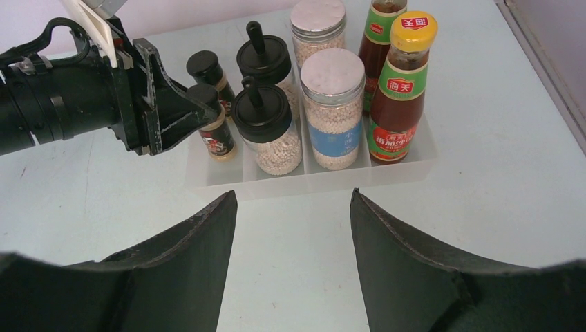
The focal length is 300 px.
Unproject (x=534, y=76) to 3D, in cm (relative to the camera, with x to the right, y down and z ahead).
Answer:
(33.0, -12.4, 40.6)

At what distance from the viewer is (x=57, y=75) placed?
213mm

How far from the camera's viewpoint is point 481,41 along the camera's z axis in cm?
44.5

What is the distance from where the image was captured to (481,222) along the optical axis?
1.096 feet

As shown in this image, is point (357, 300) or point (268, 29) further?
point (268, 29)

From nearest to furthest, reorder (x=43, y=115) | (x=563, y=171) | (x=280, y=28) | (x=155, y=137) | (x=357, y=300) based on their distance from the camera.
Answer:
(x=43, y=115), (x=155, y=137), (x=357, y=300), (x=563, y=171), (x=280, y=28)

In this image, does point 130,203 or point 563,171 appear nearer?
point 563,171

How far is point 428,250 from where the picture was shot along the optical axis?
80mm

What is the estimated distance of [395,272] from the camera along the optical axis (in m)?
0.085

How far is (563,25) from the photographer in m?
0.432

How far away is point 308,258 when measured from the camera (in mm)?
346

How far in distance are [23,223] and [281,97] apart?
1.403ft

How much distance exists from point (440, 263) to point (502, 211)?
33.6cm

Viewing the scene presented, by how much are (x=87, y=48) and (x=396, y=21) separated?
0.235 metres

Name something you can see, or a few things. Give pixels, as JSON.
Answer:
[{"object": "clear tray", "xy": [332, 181]}]

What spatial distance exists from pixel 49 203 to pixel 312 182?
15.57 inches

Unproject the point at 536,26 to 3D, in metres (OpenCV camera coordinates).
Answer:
(0.391, -0.226, 0.478)

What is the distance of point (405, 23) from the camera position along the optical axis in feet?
0.724
